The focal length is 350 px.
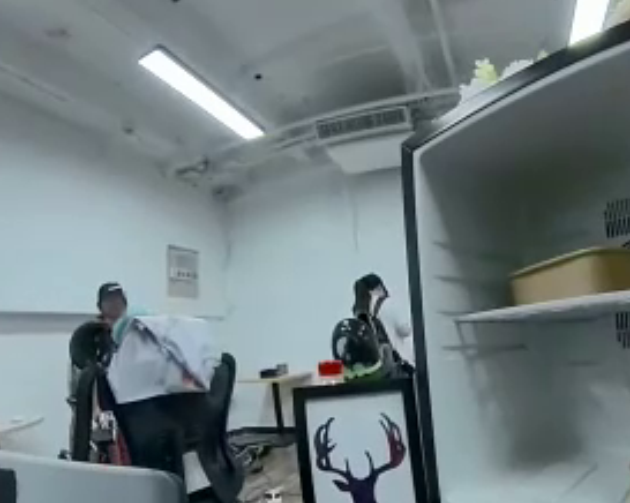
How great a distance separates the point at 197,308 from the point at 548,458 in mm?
4379

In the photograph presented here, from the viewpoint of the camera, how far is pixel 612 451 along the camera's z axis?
0.276 metres

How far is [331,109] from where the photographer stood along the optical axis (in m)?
3.870

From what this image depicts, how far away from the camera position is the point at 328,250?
4117 mm

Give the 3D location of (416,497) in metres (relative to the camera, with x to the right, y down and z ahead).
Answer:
(0.099, 0.289, 0.340)

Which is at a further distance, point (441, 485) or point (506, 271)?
point (506, 271)

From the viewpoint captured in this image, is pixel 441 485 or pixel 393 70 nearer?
pixel 441 485

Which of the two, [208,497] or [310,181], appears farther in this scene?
[310,181]

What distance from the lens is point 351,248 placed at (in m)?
3.974

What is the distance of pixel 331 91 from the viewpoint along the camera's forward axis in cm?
359.4

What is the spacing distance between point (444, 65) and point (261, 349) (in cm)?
355.7

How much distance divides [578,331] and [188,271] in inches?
173.31

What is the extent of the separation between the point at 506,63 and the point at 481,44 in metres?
0.356

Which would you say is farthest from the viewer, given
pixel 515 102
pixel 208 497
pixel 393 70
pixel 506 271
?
pixel 393 70

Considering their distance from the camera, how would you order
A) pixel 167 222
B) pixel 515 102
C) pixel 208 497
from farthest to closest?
pixel 167 222 > pixel 208 497 > pixel 515 102

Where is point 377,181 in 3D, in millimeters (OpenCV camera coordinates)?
(655, -792, 4013)

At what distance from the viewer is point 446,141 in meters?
0.374

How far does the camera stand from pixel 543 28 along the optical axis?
8.294 feet

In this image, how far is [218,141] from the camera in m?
4.031

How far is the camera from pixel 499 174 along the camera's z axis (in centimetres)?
40.2

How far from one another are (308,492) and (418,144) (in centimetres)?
43.5

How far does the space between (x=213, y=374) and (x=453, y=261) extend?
1.265 m

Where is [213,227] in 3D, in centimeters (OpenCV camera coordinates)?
(-127.6, -31.9, 482.2)
